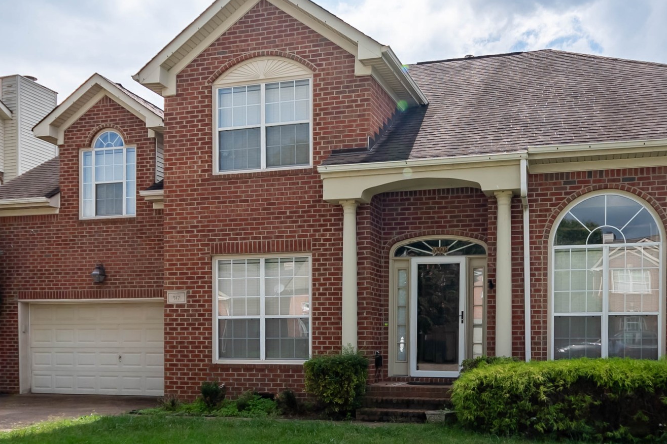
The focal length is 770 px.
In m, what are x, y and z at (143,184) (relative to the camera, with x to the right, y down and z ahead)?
(-3.77, -0.77, 15.60)

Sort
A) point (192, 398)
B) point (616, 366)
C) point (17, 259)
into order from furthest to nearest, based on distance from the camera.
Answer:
point (17, 259), point (192, 398), point (616, 366)

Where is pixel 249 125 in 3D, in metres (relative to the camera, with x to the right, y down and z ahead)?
(-1.45, -1.68, 13.34)

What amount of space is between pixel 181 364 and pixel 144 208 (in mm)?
3625

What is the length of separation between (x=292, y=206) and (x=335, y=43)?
2824 mm

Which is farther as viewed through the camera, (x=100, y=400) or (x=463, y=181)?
(x=100, y=400)

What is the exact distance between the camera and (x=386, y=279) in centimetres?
1292

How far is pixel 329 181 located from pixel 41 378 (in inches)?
335

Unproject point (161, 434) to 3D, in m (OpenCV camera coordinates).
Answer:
(-2.16, 2.67, 10.06)

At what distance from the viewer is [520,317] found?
452 inches

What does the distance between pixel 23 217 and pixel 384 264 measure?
327 inches

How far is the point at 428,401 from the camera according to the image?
11522 mm

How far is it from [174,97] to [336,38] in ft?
10.3

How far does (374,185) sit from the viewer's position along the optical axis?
11987 mm

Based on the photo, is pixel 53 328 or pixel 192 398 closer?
pixel 192 398

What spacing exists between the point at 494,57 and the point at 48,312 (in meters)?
10.9

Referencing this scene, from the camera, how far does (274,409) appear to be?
1224 cm

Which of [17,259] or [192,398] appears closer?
[192,398]

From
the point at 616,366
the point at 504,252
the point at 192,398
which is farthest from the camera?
the point at 192,398

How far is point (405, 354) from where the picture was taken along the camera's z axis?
1287 centimetres

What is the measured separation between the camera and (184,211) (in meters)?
13.6

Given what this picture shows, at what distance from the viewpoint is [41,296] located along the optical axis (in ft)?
54.1

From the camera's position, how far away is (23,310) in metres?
16.8
